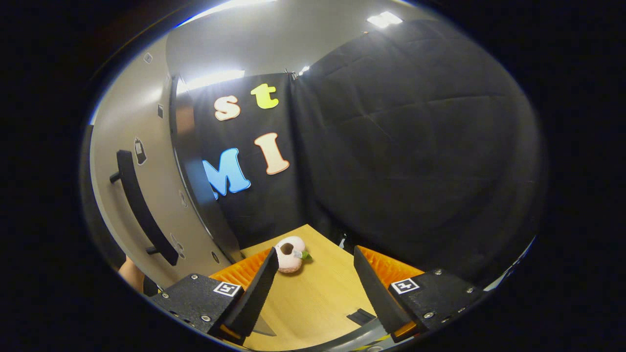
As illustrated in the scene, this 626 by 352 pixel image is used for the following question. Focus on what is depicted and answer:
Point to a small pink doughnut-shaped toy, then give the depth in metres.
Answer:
[289, 254], 0.526 metres

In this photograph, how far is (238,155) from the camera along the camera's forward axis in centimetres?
86.2

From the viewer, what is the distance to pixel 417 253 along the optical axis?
595 mm

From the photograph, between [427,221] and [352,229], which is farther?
[352,229]

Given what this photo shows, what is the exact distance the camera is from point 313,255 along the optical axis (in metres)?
0.61

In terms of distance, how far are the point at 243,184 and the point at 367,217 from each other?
0.74m

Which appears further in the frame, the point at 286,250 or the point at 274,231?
the point at 274,231

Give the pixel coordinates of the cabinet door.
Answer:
(132,161)

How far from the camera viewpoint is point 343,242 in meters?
1.09

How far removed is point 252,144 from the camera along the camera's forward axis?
91.0cm

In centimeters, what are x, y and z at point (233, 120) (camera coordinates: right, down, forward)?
(-53.9, -45.8, 88.6)

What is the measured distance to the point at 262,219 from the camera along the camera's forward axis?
0.87 m

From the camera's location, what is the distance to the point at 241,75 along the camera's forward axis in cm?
93.1

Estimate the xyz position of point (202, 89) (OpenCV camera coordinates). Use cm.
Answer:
(-87.8, -81.2, 79.4)

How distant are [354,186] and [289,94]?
92.7cm

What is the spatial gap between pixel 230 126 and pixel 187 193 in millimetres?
753

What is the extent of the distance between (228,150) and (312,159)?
53.8 cm

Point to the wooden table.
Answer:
(313,298)

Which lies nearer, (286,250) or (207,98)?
(286,250)

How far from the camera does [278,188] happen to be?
93.5 centimetres
